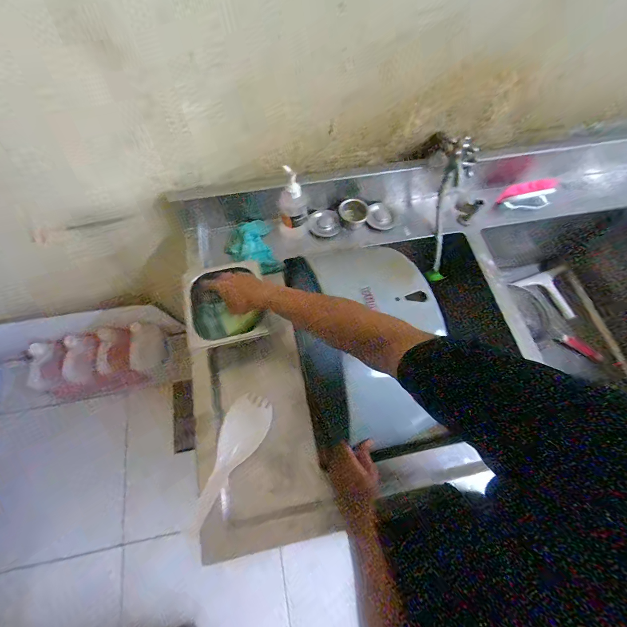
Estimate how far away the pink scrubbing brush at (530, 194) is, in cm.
85.7
